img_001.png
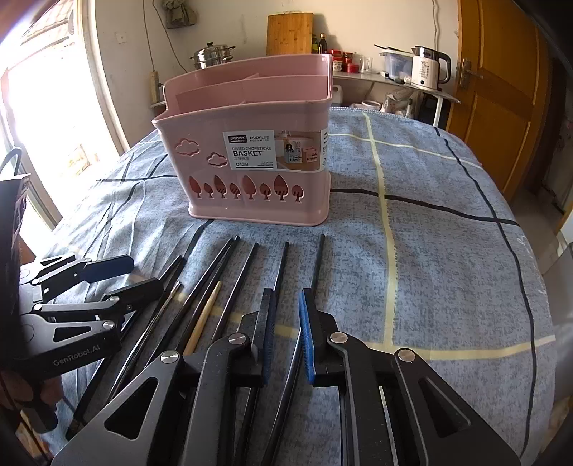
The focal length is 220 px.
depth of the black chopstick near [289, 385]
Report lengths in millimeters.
110 mm

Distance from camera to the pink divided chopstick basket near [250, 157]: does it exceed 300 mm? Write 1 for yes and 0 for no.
0

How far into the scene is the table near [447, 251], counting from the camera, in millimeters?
158 mm

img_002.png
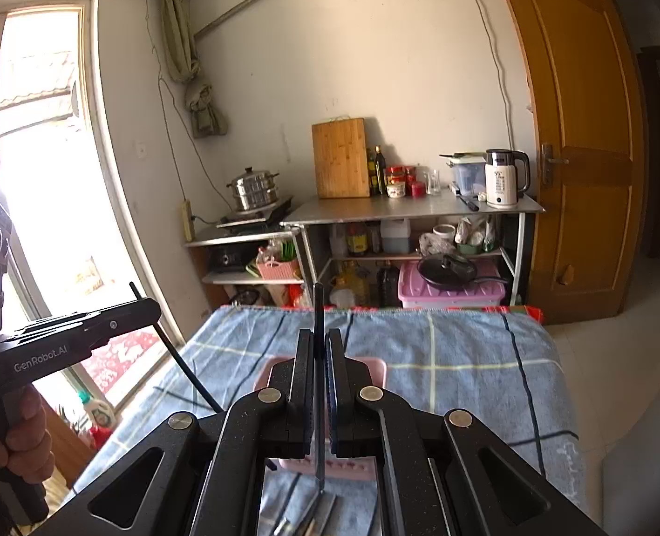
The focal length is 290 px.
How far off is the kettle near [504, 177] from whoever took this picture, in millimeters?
956 mm

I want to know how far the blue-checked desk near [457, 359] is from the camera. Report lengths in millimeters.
449 mm

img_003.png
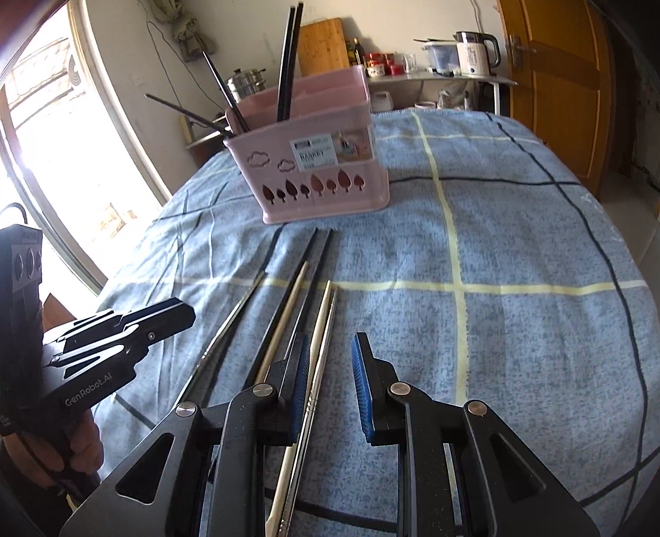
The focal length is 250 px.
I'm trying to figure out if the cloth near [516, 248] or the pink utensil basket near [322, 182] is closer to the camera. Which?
the cloth

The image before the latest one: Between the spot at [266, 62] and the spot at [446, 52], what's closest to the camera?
the spot at [446, 52]

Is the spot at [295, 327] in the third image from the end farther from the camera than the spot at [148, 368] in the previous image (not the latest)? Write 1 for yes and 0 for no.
0

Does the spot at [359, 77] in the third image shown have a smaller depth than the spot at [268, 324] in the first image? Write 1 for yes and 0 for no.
0

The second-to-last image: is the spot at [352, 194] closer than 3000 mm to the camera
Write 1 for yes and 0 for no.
1

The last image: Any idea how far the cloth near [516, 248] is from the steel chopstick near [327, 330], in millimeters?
165 mm

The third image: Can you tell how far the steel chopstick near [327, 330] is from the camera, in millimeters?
170 mm

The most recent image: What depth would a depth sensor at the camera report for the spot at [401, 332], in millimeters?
155 mm

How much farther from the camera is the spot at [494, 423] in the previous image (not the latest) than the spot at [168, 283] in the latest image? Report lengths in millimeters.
53 mm

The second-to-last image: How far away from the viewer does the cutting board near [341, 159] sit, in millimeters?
1499 mm

